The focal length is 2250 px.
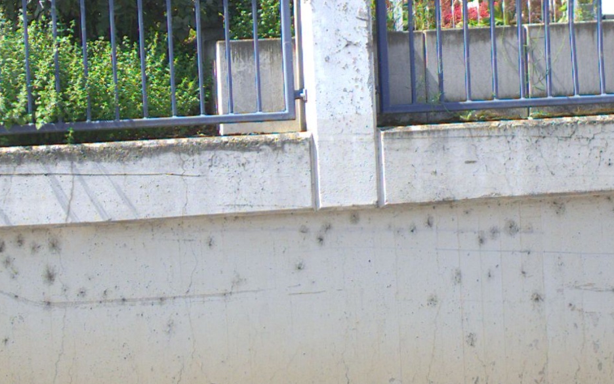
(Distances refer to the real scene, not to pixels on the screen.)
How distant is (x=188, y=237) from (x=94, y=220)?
1.52 ft

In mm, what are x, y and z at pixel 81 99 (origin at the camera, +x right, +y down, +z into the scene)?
(-1024, -417, 10192)

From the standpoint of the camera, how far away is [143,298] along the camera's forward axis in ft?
33.4

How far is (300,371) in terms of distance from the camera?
34.0 feet

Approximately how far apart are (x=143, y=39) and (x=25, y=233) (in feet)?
5.07

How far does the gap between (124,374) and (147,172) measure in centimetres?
93

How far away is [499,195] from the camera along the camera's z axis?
33.9 ft

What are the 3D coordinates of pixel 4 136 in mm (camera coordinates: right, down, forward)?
(-1359, -246, 10070)

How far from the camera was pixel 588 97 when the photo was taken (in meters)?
10.7

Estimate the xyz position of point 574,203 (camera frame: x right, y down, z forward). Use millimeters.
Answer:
(1236, 53, 10456)

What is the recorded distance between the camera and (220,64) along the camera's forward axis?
1053cm

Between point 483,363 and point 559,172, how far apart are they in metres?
0.95

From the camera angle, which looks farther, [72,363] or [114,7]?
[114,7]

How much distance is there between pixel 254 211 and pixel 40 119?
1.05m

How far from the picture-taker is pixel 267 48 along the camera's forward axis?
10455 mm

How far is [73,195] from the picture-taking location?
10023 millimetres

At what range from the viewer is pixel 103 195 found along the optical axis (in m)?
10.0

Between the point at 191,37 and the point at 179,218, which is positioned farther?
the point at 191,37

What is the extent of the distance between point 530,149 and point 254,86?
1.31 meters

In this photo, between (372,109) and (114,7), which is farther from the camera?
(114,7)

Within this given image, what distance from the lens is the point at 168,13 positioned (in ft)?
36.7
